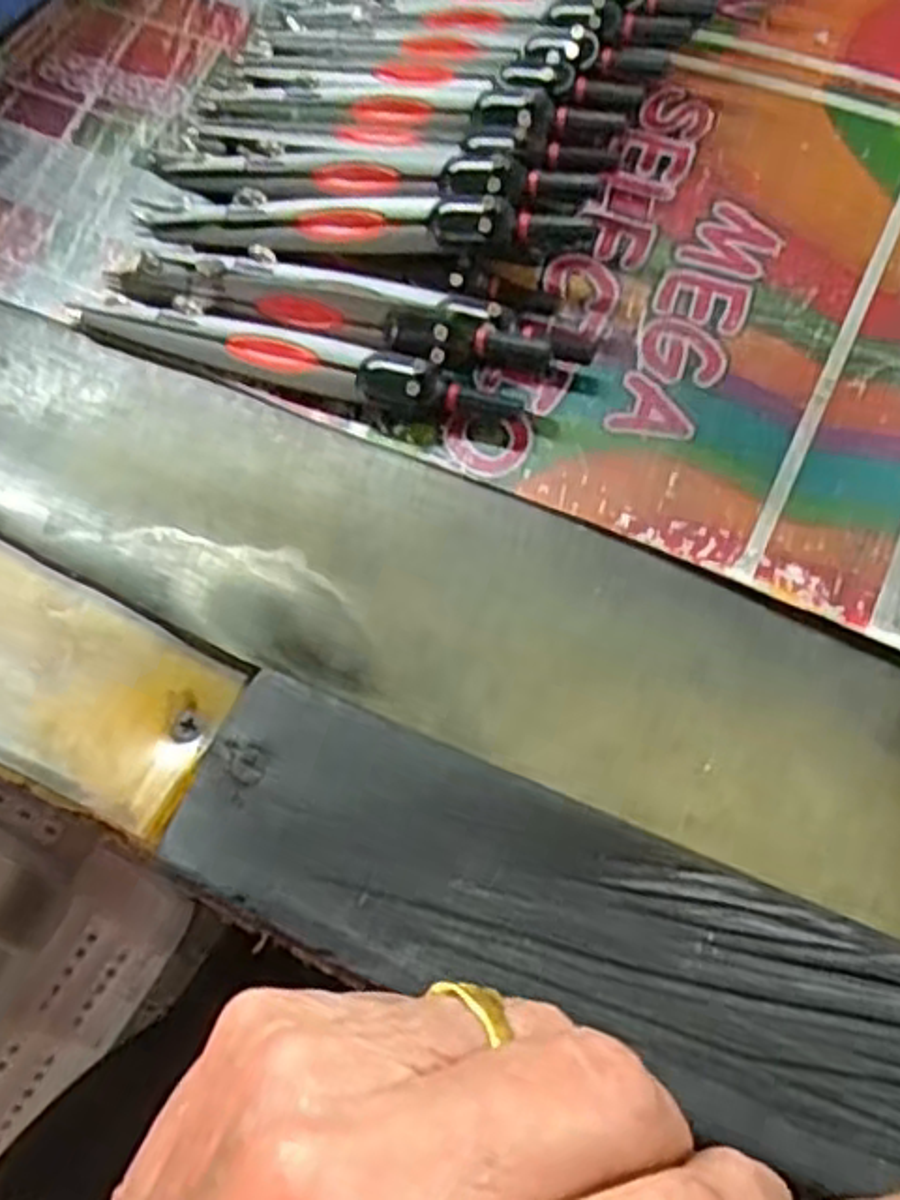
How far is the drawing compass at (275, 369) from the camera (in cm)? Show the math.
Opposite edges: (79, 308), (528, 418)
Physical size ≈ 12.3 cm
Size in pixels = √((528 − 79)² + (418 − 308)²) = 462 px
Focal length ≈ 1050 px
Distance = focal length × physical size / size in pixels = 1050 × 12.3 / 462 = 28.0 cm
